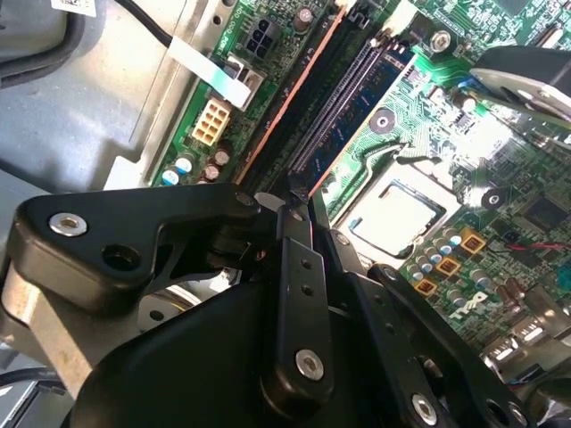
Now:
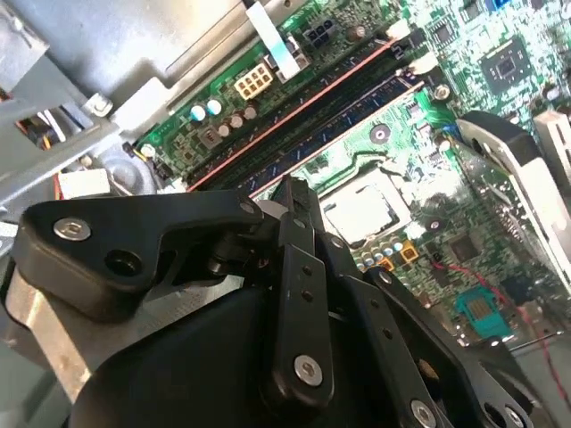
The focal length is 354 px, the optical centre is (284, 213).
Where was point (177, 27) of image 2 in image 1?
[120, 94]
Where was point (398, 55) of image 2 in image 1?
[362, 23]
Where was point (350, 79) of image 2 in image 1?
[316, 75]
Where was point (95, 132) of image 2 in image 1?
hidden
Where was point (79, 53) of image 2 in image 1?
[46, 158]
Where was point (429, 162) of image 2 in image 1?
[457, 130]
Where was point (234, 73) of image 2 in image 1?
[191, 120]
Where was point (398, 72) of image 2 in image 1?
[372, 43]
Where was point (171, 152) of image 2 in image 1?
hidden
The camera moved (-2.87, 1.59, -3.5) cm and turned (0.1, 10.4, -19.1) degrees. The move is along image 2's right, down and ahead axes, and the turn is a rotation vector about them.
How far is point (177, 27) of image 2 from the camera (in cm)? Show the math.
Match in image 1: (120, 94)
Lens distortion: small
With the camera's turn undone = (120, 94) rotated by (-0.1, -10.4, 19.1) degrees = (91, 20)
Shift in x = 91 - 177 = -86 px
Pixels from centre = 91 - 284 = -193 px
Depth = (focal length × move right - pixels from centre × move ahead) / shift = (354 × (-2.87) - (-193) × (-3.5)) / (-86) = (-1015.98 - 675.5) / (-86) = -1691.48 / (-86) = 19.7 cm
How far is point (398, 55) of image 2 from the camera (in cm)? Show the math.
Match in image 1: (362, 23)
Lens distortion: small
With the camera's turn undone = (362, 23) rotated by (-0.1, -10.4, 19.1) degrees = (353, 55)
Shift in x = 353 - 398 = -45 px
Pixels from centre = 353 - 284 = 69 px
Depth = (focal length × move right - pixels from centre × move ahead) / shift = (354 × (-2.87) - 69 × (-3.5)) / (-45) = (-1015.98 - (-241.5)) / (-45) = -774.48 / (-45) = 17.2 cm
